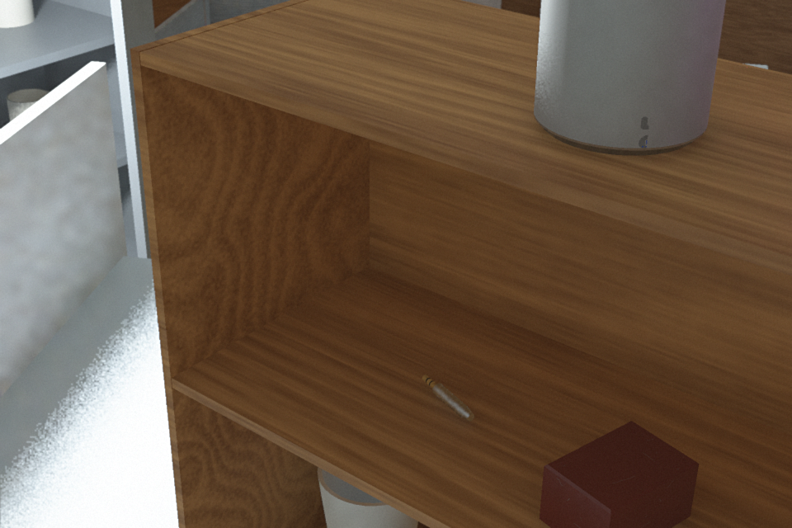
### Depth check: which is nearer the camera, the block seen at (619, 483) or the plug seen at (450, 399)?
The block

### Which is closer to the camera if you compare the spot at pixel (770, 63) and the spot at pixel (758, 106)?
The spot at pixel (758, 106)

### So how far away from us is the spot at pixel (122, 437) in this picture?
129.1 centimetres

